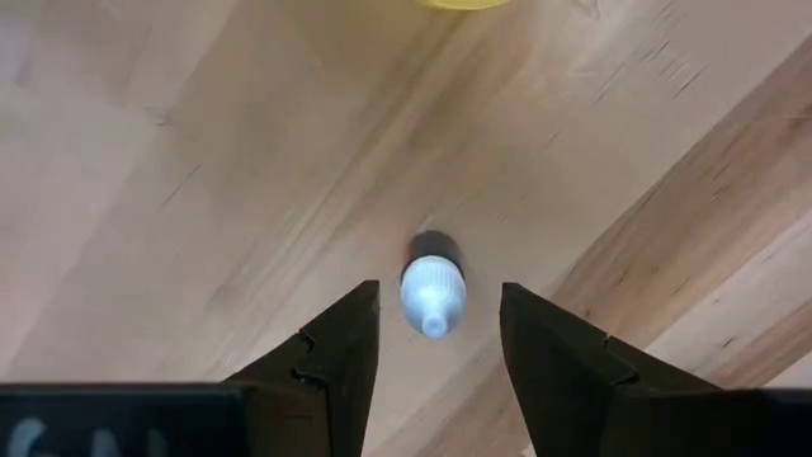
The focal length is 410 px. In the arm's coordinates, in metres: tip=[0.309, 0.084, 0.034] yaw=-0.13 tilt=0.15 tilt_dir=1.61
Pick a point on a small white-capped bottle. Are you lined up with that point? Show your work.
Small white-capped bottle: at (433, 292)
Going straight down, the gripper lands at: (447, 303)
Error right in the image: about -0.004 m
Error up in the image: about 0.005 m
Image right, in the arm's axes = (cos(yaw), sin(yaw)) = (cos(-0.13), sin(-0.13)) = (0.992, -0.130)
Image up, in the arm's axes = (-sin(yaw), cos(yaw)) = (0.130, 0.992)
Move = error right * image right + error up * image up = -0.004 * (0.992, -0.130) + 0.005 * (0.130, 0.992) = (-0.003, 0.005) m
New position = tip + move = (0.309, 0.084) + (-0.003, 0.005) = (0.306, 0.089) m
Distance to move = sqrt((-0.003)^2 + 0.005^2) = 0.006 m
Lined up (within 0.02 m)? 0.006 < 0.02, so yes
